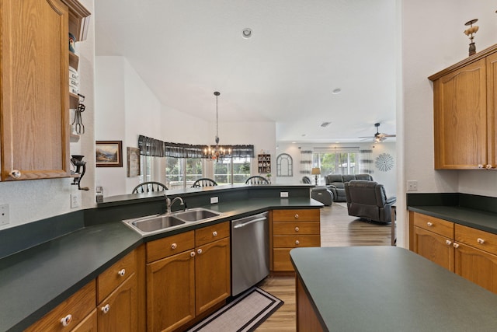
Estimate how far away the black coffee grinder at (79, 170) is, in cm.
135.1
